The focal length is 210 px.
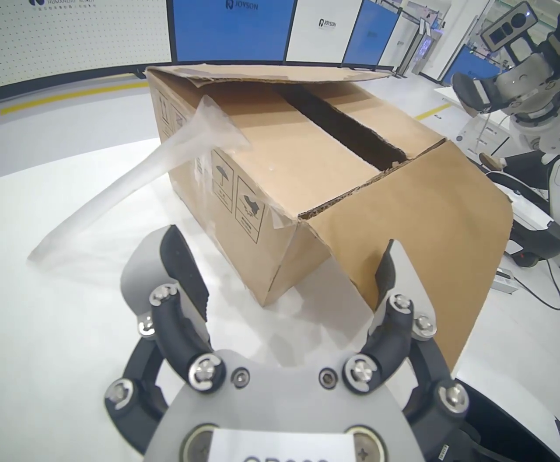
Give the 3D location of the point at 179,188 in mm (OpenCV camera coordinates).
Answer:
(-151, -62, 293)

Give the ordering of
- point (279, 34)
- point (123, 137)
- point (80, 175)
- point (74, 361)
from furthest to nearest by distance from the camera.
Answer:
point (279, 34), point (123, 137), point (80, 175), point (74, 361)

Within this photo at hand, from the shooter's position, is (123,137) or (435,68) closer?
(123,137)

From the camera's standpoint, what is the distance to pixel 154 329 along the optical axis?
0.072 meters

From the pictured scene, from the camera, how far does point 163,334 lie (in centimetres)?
6.9

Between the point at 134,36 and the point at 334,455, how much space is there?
2.545 metres

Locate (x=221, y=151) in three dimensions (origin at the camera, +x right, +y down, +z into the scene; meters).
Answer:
(-0.049, -0.062, 0.159)

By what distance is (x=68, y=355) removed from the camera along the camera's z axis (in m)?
0.183

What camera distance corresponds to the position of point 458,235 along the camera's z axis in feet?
0.592

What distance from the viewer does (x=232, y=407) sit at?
0.055 meters

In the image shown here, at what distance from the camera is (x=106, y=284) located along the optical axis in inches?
8.97

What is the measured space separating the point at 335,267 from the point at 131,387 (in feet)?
0.920

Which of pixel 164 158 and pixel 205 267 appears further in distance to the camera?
pixel 205 267

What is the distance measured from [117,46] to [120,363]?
240.3 cm

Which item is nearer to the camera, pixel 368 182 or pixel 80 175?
pixel 368 182

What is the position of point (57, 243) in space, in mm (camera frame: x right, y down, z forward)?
(-279, 15, 238)

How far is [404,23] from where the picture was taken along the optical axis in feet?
12.682

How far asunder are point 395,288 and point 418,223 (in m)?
0.101

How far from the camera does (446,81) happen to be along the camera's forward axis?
16.911 ft

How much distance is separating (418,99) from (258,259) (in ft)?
16.489

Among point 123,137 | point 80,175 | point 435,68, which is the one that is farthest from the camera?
point 435,68

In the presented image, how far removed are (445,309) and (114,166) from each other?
18.04 inches

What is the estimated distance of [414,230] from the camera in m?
0.159
